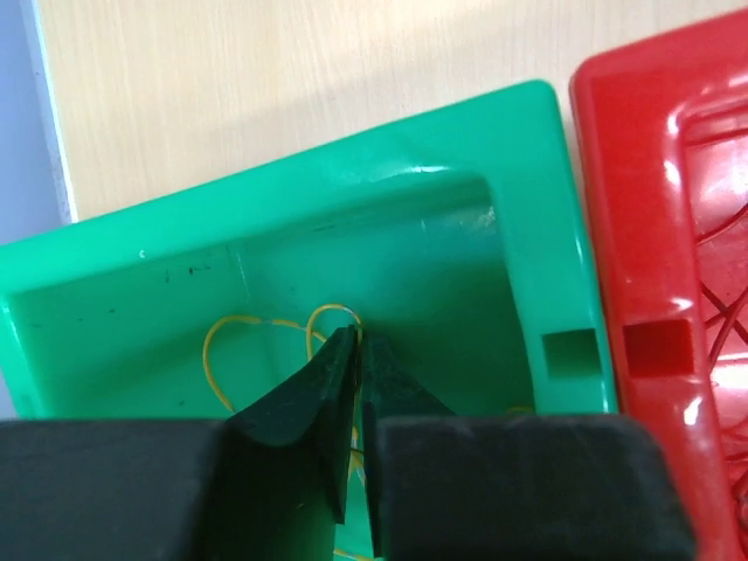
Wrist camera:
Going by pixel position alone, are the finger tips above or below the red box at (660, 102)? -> Below.
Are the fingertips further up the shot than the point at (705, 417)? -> Yes.
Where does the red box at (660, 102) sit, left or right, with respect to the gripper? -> Right.
